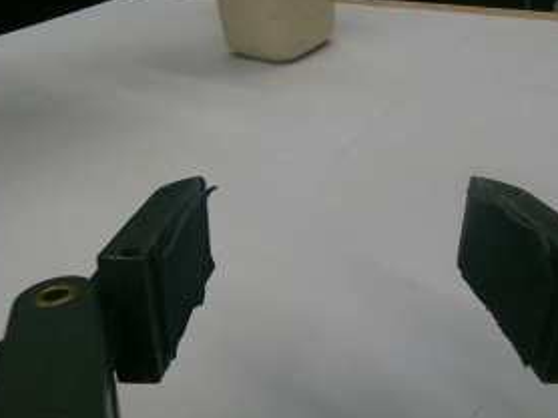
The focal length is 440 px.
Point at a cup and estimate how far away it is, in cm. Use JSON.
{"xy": [273, 5], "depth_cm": 32.7}
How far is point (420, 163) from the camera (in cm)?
23.0
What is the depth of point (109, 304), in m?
0.070
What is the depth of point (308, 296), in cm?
16.7
